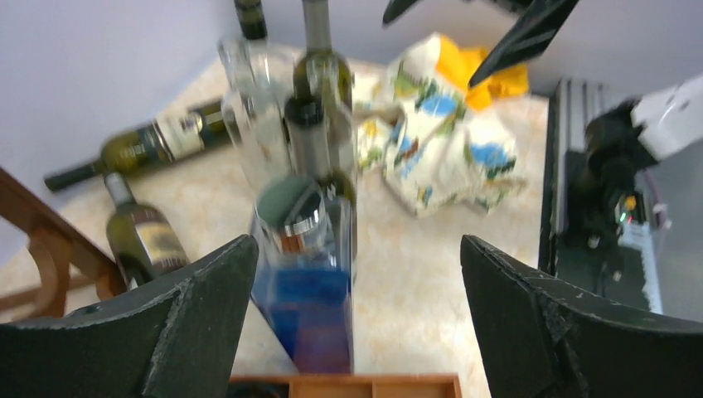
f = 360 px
Seen from the camera, does reaching the blue bottle at column 301, row 225 from its right put the hand between the wine bottle at column 143, row 240 and the blue bottle at column 301, row 225?
A) no
B) yes
A) no

If someone wants the gripper to touch the wine bottle at column 143, row 240, which way, right or left, should they move it in the camera's view?
A) right
B) left
B) left

In a nearest-first ordering of the blue bottle at column 301, row 225 and the wine bottle at column 143, row 240 by distance from the camera, would placing the wine bottle at column 143, row 240 second be wrong or correct?
A) wrong
B) correct
B) correct

A gripper starting at the camera moves straight at a fixed speed. Which of the blue bottle at column 301, row 225 or the wine bottle at column 143, row 240 takes less time to reach?
A) the blue bottle
B) the wine bottle
A) the blue bottle

